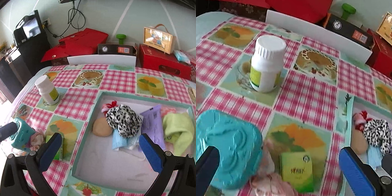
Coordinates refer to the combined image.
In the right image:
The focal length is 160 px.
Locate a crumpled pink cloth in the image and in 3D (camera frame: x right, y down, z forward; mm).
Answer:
[276, 188], at (-19, 109, 161)

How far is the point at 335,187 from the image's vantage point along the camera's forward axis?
0.226m

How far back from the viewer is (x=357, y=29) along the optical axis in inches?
18.95

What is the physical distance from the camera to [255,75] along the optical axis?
268 mm

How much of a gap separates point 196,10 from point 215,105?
0.604 m

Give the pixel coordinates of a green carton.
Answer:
[297,170]

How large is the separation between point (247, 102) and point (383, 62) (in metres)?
0.547

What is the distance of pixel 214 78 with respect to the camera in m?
0.289

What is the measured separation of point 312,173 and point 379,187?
0.161m

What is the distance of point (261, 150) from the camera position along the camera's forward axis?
6.23 inches

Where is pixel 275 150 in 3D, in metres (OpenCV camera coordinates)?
(-0.030, 0.085, 0.240)

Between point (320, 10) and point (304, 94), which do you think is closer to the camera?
point (304, 94)

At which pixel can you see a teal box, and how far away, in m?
(226, 144), 0.142 m

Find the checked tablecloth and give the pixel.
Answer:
(304, 98)

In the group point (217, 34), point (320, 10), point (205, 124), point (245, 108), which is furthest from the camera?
point (320, 10)

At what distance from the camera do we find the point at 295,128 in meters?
0.274

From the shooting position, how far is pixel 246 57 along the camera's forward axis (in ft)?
1.152

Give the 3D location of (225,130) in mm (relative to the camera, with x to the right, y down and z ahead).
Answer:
(-72, 34, 149)

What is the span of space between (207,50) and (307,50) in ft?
0.887

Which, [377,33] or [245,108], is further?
[377,33]

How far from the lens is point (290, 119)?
0.283 m

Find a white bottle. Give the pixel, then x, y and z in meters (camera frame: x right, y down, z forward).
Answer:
(267, 63), at (-0.042, -0.057, 0.247)
